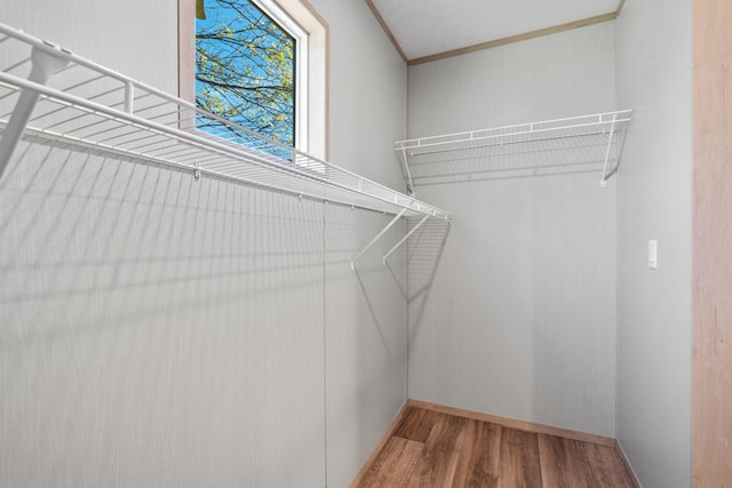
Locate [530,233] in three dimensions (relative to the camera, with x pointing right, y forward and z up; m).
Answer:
(1.04, 2.14, 0.07)

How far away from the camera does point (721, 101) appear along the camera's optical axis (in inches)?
42.2

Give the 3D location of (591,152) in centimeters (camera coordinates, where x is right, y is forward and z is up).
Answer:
(134, 200, 54)

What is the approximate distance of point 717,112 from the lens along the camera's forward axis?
1.08 m

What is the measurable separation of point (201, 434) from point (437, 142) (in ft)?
6.90

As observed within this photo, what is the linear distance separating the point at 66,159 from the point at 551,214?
7.37 feet

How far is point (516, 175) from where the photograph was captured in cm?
217

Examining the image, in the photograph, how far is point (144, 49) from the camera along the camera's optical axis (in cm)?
74

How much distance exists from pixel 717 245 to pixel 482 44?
1.80 metres

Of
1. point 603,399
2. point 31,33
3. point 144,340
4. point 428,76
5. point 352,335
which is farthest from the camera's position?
point 428,76

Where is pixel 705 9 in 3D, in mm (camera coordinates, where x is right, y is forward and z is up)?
(1084, 1081, 749)

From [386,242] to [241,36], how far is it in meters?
1.27

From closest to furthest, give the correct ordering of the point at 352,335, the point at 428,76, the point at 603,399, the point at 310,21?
the point at 310,21
the point at 352,335
the point at 603,399
the point at 428,76

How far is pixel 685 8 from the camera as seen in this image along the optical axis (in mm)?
1163

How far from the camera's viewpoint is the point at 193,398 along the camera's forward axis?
861 mm

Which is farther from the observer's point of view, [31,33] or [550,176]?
[550,176]

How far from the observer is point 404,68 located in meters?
2.41

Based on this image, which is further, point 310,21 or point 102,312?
point 310,21

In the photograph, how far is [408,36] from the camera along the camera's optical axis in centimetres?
215

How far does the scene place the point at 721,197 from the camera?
3.54ft

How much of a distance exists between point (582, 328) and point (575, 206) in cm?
74

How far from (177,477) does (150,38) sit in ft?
3.36
